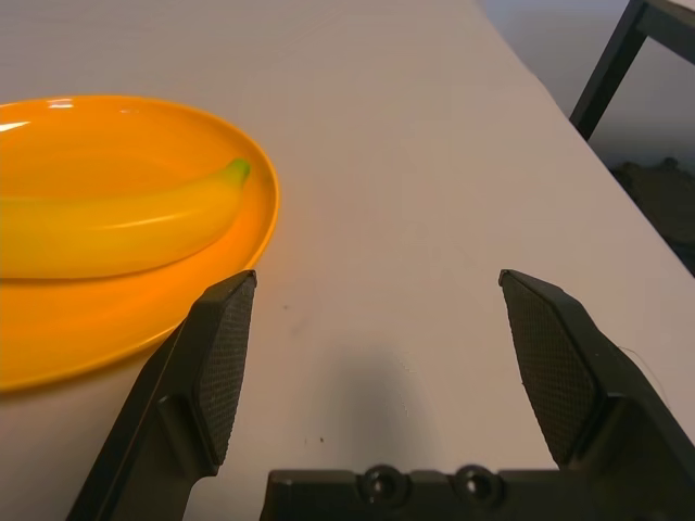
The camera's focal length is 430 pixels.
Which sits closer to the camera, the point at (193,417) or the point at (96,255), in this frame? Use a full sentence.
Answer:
Of the two, the point at (193,417) and the point at (96,255), the one nearest the camera is the point at (193,417).
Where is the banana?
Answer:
On the plate.
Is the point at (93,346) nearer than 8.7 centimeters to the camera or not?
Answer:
No.
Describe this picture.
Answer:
An open black gripper is over a pale table, with a yellow banana on an orange-yellow plate at the left.
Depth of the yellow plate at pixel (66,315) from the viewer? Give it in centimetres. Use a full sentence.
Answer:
The yellow plate at pixel (66,315) sits 17.6 centimeters from the camera.
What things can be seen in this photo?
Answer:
A banana, an orange-yellow plate, a pale tabletop, black gripper fingers, and part of a dark frame in the background.
